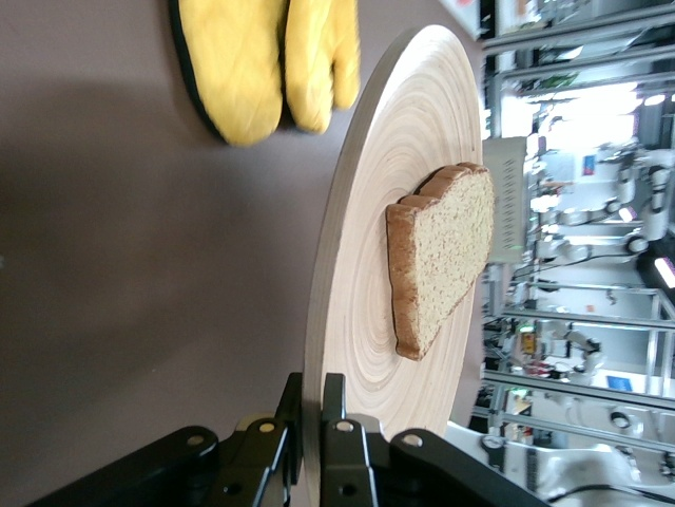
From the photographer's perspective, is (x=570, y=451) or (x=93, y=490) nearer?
(x=93, y=490)

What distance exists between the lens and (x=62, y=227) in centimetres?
20.2

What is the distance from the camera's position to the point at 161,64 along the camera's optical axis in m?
0.249

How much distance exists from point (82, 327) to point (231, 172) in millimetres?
148

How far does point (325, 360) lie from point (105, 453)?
6.79 inches

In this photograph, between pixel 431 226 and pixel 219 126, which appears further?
pixel 219 126

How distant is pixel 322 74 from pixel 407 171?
0.173 meters

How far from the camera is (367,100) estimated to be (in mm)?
156

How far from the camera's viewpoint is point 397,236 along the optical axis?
0.240 metres

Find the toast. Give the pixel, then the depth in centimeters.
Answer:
[443,254], 27.4 centimeters

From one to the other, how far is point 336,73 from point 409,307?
27.9 centimetres

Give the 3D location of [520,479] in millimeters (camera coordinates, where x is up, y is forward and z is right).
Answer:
(-464, 853, 378)

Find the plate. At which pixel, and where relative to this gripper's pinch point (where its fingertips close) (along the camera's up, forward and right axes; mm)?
(354, 264), offset (59, 46, 18)

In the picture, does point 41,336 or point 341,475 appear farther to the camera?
point 41,336

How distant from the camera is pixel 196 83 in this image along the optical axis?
268 millimetres

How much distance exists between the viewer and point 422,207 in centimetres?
24.0

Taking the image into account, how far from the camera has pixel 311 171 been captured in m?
0.409

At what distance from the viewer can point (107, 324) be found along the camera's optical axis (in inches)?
8.83

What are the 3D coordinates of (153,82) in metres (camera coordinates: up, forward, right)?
(0.105, 0.244, -0.113)
